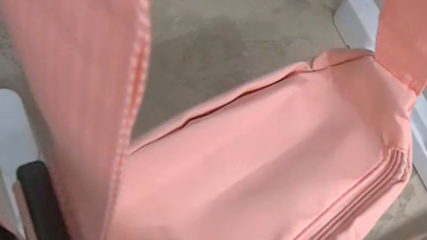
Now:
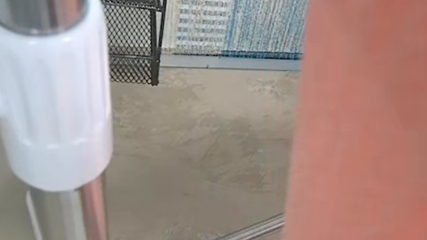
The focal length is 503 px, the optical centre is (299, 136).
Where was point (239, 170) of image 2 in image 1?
[221, 76]
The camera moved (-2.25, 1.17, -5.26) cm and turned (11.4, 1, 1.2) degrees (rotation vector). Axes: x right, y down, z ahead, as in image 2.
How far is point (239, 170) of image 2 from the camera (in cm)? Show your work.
Match in image 1: (221, 76)
Lens distortion: small
With the camera's turn undone = (221, 76) rotated by (-11.4, -1, -1.2) degrees = (212, 178)
Parallax in x = 212 - 239 = -27 px
Pixels from centre = 212 - 299 = -87 px
Depth = (focal length * move right - pixels from centre * move ahead) / parallax = (503 * (-2.25) - (-87) * (-5.26)) / (-27) = (-1131.75 - 457.62) / (-27) = -1589.37 / (-27) = 58.9 cm
